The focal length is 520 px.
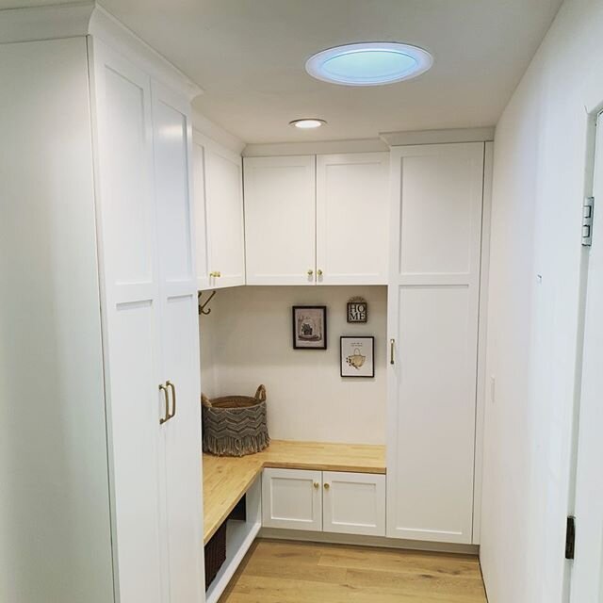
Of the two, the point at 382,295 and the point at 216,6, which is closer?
the point at 216,6

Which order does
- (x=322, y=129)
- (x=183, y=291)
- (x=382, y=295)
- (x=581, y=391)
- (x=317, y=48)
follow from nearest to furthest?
(x=581, y=391) < (x=317, y=48) < (x=183, y=291) < (x=322, y=129) < (x=382, y=295)

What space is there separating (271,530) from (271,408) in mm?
766

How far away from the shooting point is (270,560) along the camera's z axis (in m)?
3.01

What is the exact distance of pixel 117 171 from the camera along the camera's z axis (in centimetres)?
152

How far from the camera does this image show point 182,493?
198 cm

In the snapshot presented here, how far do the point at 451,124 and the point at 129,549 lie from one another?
93.5 inches

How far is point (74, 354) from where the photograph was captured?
57.7 inches

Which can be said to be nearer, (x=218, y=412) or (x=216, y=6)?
(x=216, y=6)

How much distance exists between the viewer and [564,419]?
1.26 meters

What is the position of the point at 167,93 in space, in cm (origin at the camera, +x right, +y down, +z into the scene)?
(-48, -74, 183)

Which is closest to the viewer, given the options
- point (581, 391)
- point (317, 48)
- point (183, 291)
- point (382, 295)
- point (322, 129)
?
point (581, 391)

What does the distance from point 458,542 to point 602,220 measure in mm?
2450

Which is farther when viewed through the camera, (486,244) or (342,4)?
(486,244)

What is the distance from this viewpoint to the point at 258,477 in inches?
124

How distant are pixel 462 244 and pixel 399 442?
1.17 m

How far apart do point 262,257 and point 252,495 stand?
4.82 ft

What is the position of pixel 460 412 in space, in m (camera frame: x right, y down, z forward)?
(0.89, 0.62, 2.88)

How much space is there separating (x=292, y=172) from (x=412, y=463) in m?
1.82

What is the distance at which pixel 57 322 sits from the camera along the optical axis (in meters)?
1.46

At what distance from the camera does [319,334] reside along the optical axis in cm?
342

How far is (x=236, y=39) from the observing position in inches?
61.2

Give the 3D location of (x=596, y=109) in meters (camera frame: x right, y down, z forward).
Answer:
(0.62, -0.41, 1.09)
